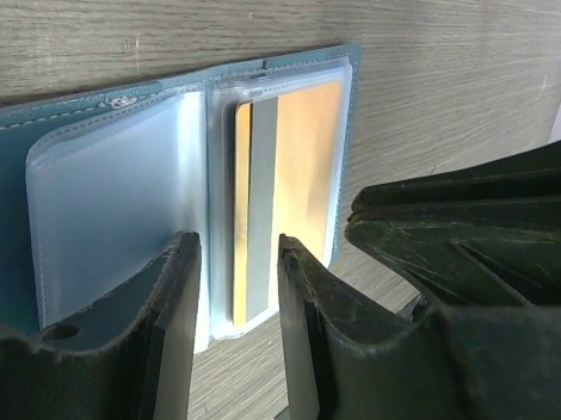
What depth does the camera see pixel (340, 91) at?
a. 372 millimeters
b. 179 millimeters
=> b
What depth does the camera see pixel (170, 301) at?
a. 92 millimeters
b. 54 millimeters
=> a
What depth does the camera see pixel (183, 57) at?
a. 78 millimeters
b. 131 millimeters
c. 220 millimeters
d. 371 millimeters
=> b
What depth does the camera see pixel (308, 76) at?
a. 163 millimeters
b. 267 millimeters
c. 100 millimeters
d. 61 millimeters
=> a
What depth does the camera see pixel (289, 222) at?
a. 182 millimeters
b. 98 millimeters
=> a
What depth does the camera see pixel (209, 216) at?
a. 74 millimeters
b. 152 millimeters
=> b
